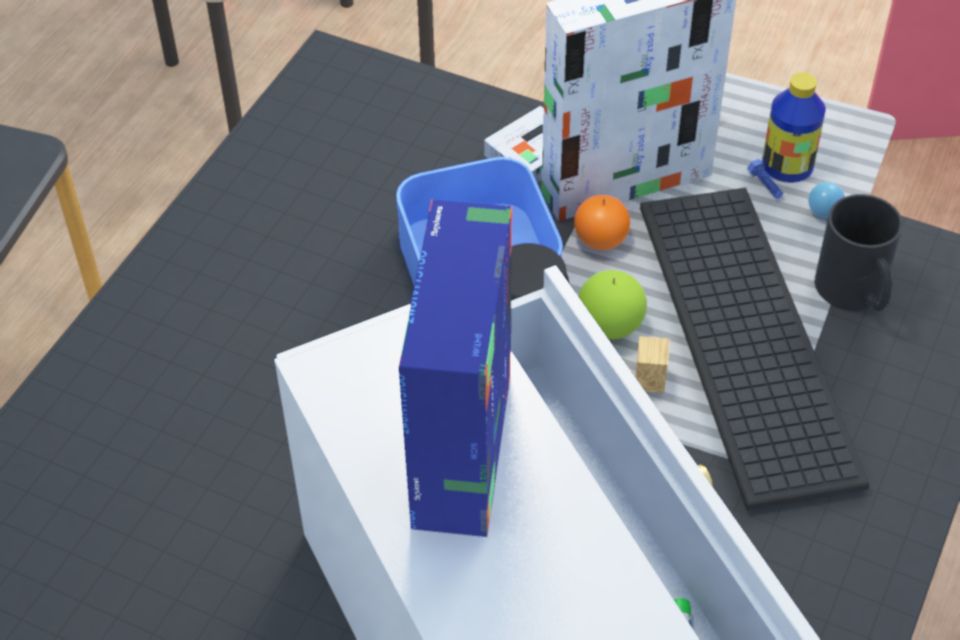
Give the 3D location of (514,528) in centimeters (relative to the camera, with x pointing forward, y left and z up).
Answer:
(131.8, -2.8, -16.9)

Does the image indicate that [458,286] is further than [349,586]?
No

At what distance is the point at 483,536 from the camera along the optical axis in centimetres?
131.2

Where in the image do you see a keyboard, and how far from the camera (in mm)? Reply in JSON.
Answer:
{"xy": [751, 351], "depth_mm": 1775}

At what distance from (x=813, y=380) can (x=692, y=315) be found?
15.3cm

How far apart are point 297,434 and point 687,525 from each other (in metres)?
0.357

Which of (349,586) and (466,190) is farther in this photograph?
(466,190)

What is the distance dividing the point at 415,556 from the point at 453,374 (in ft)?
0.704

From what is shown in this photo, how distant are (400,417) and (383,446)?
0.033 m

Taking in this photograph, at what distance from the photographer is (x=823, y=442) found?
1.696 metres

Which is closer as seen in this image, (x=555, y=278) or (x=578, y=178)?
(x=555, y=278)

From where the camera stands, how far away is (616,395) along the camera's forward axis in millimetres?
1445

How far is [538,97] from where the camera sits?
314.2 centimetres

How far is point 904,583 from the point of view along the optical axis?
160.9cm

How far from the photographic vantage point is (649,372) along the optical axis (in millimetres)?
1736

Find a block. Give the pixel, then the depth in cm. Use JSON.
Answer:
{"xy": [652, 363], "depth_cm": 172.4}

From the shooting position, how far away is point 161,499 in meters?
1.680

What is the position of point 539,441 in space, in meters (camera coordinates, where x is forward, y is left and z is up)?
(1.373, -0.050, -0.102)

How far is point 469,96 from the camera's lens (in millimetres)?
2067
